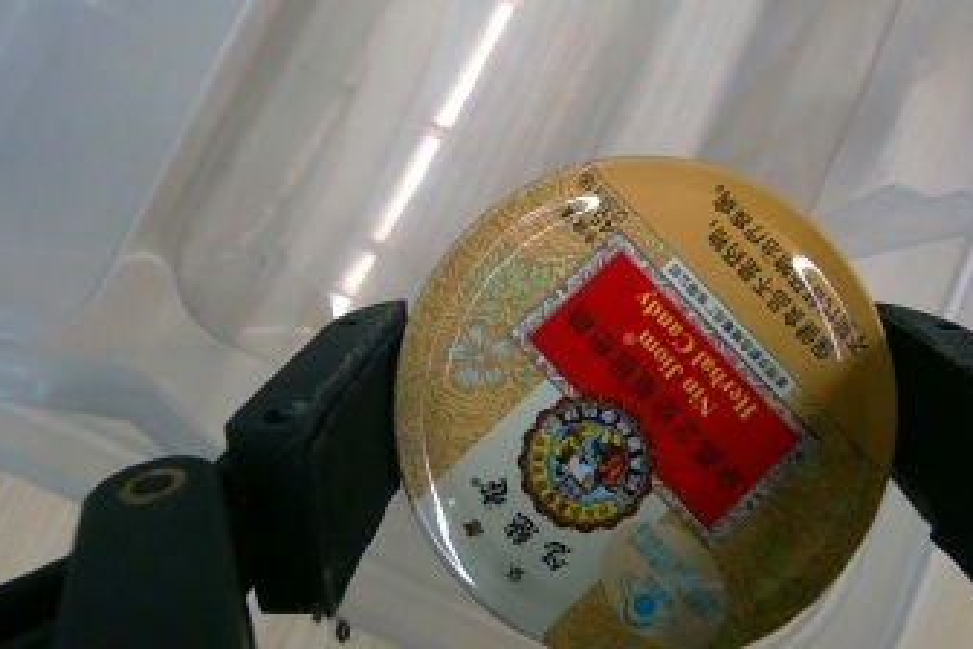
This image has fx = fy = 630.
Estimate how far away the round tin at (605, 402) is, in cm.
8.4
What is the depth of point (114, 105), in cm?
19.6
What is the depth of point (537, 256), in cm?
8.3
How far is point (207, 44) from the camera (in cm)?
19.9
